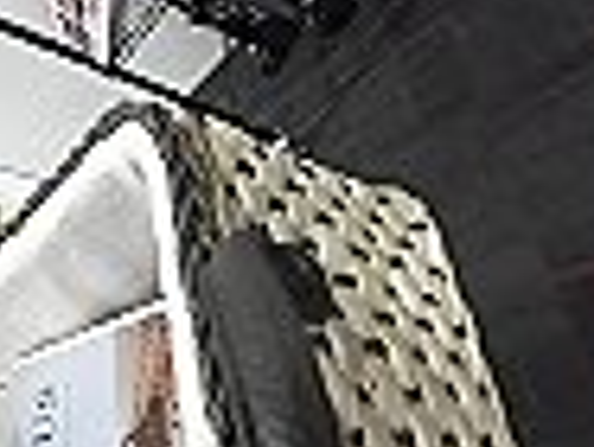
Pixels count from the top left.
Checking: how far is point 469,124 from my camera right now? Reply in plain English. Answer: In camera coordinates, point 469,124 has a depth of 120.4 cm.
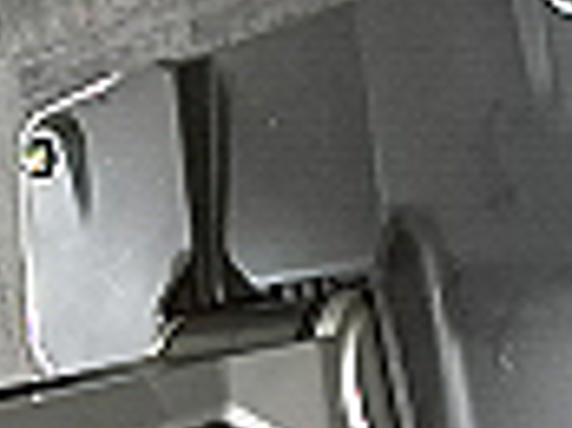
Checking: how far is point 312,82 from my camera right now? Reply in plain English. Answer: In camera coordinates, point 312,82 has a depth of 53.2 cm.
